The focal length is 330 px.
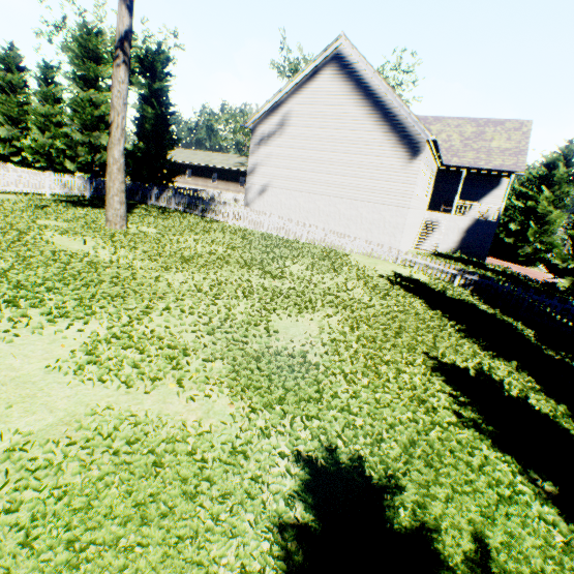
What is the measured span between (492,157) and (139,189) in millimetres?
26180

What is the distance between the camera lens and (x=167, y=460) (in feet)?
11.5

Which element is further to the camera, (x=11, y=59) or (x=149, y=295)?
(x=11, y=59)

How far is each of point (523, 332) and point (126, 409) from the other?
1280 centimetres

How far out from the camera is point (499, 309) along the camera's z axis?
13.6 metres

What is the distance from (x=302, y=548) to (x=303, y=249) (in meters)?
13.2

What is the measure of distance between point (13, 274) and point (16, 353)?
3215 mm

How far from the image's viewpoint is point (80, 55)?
2793cm

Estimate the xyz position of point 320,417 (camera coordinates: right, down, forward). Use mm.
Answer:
(465, 1853, 4685)

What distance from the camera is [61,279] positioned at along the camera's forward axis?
7.00 m

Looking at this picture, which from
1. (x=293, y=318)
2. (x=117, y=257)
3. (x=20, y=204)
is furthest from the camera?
(x=20, y=204)

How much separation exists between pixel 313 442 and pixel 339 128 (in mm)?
17756

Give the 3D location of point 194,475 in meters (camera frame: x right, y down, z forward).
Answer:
(-0.97, 1.98, 3.42)

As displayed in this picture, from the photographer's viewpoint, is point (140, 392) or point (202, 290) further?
point (202, 290)

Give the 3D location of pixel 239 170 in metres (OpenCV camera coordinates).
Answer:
(-6.90, -16.79, 47.72)

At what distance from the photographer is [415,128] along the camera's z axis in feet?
54.7

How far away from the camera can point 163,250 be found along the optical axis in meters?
10.9

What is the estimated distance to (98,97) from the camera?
28617mm

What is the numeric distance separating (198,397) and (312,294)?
5679 millimetres

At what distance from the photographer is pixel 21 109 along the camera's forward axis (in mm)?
32809

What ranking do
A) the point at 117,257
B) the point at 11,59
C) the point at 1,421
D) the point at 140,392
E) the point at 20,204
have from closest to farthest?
the point at 1,421
the point at 140,392
the point at 117,257
the point at 20,204
the point at 11,59

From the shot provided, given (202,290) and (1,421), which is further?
(202,290)

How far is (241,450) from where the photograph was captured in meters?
3.84
